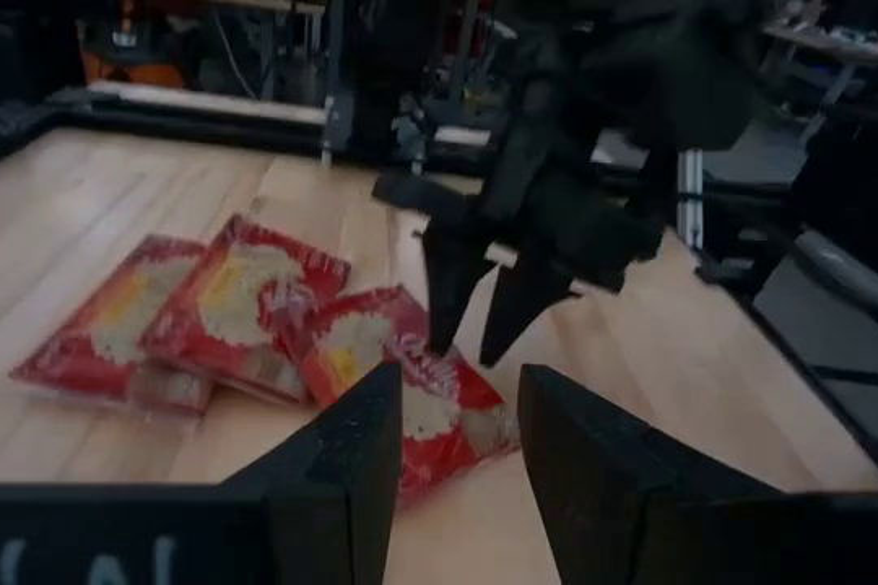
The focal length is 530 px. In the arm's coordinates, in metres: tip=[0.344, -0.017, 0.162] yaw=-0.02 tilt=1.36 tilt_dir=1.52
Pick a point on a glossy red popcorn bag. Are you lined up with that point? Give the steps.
Glossy red popcorn bag: pixel (88, 363)
Going straight down, the gripper lands: below the picture
Gap right in the picture ~ -0.186 m
Gap up in the picture ~ 0.157 m
Picture right, in the arm's axes = (cos(yaw), sin(yaw)) = (cos(-0.02), sin(-0.02)) = (1.000, -0.020)
Picture up, in the arm's axes = (-sin(yaw), cos(yaw)) = (0.020, 1.000)
Move = gap right * picture right + gap up * picture up = -0.186 * (1.000, -0.020) + 0.157 * (0.020, 1.000) = (-0.183, 0.161) m
New position = tip + move = (0.344, -0.017) + (-0.183, 0.161) = (0.161, 0.144) m
Distance to move = sqrt((-0.183)**2 + 0.161**2) = 0.244 m
Lined up (within 0.02 m)? 0.244 >= 0.02, so no
